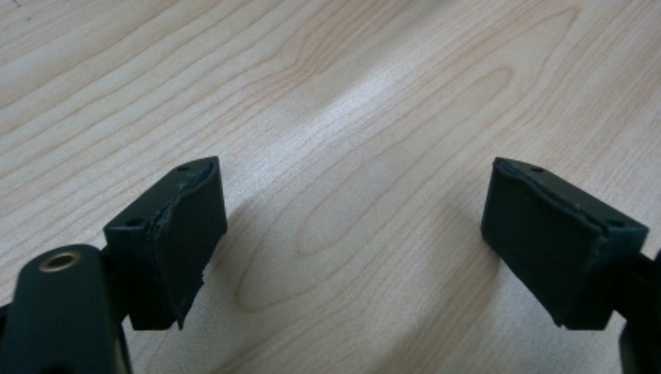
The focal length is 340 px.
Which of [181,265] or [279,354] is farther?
[279,354]

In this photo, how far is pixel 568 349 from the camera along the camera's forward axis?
96 mm

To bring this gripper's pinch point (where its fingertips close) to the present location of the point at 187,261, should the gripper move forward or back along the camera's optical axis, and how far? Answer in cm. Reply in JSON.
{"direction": "back", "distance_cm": 3.6}

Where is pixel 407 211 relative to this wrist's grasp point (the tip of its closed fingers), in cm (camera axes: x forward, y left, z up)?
(0.5, -1.7, -0.2)

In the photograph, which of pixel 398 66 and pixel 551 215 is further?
pixel 398 66

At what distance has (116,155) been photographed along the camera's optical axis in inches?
4.70

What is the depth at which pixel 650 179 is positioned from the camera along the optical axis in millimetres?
124

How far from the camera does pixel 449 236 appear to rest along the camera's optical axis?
11.6 cm

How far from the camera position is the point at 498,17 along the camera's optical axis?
14.9cm

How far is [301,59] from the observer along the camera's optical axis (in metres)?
0.14

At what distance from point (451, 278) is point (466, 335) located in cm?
1.8

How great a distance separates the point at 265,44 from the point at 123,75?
0.185ft

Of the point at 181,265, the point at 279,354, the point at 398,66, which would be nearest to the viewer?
the point at 181,265

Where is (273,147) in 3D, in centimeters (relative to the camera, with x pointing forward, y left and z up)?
(12.3, 2.0, 1.4)

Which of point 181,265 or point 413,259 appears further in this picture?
point 413,259

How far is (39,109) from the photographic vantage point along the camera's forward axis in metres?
0.12

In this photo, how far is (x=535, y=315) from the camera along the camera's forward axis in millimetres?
100

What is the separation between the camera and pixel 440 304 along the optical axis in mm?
109

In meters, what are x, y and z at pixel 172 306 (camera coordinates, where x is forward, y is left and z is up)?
(0.071, 0.033, -0.025)

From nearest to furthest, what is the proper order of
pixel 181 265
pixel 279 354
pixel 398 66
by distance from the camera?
pixel 181 265
pixel 279 354
pixel 398 66

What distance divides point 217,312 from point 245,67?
91 millimetres

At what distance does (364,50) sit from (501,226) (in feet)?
0.29

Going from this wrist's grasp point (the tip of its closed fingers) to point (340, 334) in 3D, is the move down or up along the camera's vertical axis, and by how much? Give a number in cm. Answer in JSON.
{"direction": "down", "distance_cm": 4.0}

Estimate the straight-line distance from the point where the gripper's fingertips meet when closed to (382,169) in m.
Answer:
0.02

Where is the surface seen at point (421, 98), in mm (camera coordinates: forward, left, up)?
(132, -36, 34)

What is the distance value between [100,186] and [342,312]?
0.09 meters

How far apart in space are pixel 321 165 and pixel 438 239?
4.8cm
